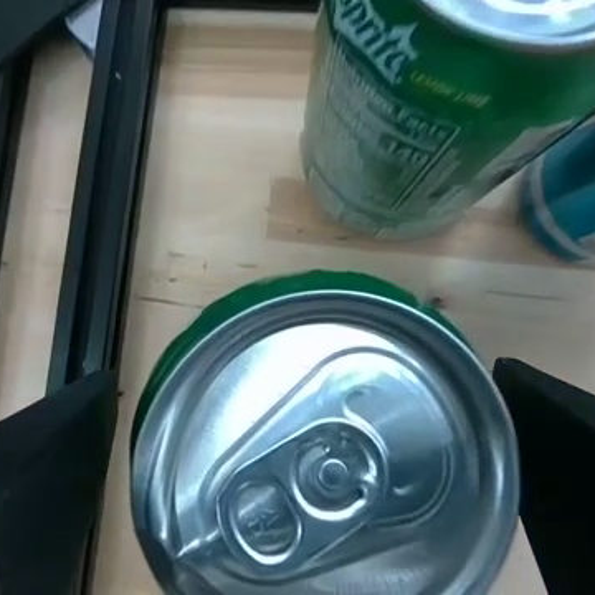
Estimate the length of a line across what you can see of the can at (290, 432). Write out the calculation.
Actual size ~ 5.6 cm
Opposite edges: (132, 434), (512, 431)
Apparent size = sqrt((512 - 132)**2 + (434 - 431)**2) = 380 px
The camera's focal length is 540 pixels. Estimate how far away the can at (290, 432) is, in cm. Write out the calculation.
Depth = focal length * actual size / apparent size = 540 * 5.6 / 380 = 8.0 cm
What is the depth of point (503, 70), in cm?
8.6
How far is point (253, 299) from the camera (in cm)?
8.4
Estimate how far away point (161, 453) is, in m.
0.08
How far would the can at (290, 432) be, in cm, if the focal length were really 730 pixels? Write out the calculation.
Depth = focal length * actual size / apparent size = 730 * 5.6 / 380 = 10.8 cm
